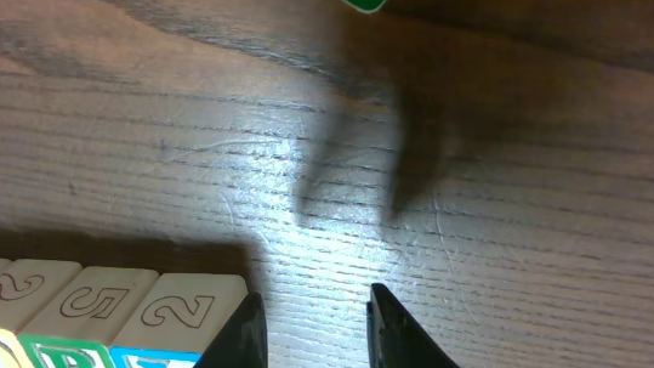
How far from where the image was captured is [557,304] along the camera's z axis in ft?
0.372

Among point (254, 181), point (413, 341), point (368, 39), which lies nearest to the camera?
point (413, 341)

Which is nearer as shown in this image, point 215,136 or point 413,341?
point 413,341

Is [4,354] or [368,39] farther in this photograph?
[4,354]

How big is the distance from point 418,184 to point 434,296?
38mm

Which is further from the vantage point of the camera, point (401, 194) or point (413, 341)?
point (401, 194)

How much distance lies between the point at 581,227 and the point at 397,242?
46 mm

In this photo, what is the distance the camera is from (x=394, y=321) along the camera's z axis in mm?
75

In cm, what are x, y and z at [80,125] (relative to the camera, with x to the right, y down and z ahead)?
(-7.1, -1.7, 10.8)

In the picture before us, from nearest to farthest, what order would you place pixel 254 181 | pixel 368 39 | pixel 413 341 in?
pixel 413 341
pixel 368 39
pixel 254 181

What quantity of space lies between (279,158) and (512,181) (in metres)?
0.058

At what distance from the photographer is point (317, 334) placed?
0.133 metres

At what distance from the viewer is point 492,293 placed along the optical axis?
11.5 centimetres

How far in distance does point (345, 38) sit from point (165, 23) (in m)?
0.043

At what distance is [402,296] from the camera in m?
0.120

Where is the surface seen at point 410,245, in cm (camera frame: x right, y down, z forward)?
(2.3, 1.7, 11.1)

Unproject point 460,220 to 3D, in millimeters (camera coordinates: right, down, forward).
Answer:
(35, 10, 105)

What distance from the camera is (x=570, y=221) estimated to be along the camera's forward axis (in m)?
0.101

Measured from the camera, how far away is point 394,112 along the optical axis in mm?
94

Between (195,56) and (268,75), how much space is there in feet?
0.062

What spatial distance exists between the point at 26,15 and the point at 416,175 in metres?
0.108

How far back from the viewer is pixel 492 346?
4.89 inches

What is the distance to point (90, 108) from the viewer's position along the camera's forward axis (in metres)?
0.105
